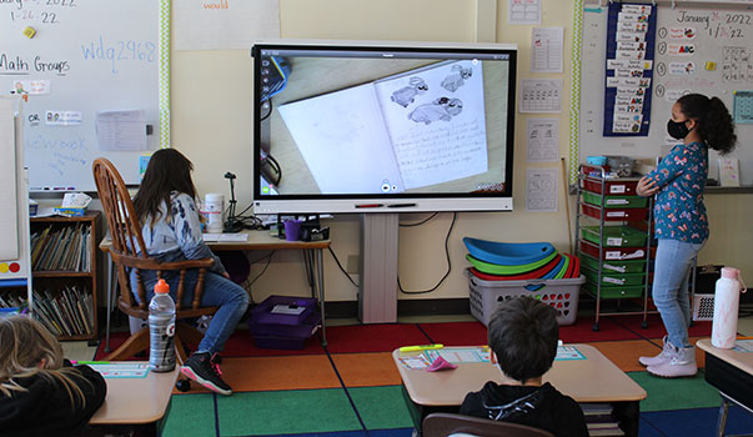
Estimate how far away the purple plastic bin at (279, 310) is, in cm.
415.8
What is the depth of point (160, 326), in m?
2.18
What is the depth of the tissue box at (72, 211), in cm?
402.3
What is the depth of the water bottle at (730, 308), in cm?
232.4
